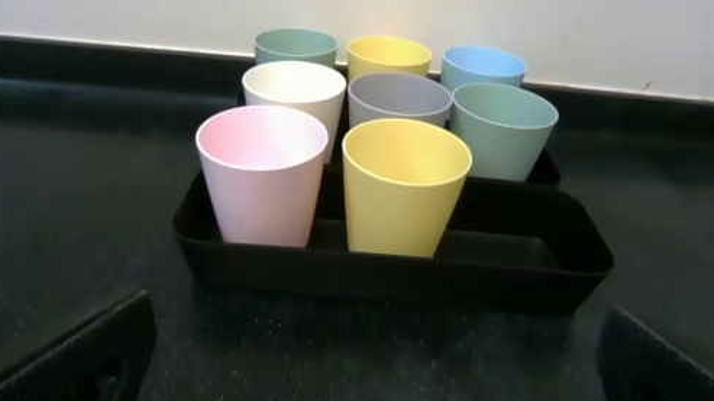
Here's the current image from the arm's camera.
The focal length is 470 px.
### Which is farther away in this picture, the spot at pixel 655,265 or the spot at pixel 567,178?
The spot at pixel 567,178 is deeper.

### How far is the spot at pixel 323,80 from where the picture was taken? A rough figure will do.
Somewhere near 37 cm.

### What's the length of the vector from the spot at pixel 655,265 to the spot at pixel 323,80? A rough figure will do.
Roughly 28 cm.

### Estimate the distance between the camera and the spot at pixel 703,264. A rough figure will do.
The spot at pixel 703,264 sits about 35 cm away.

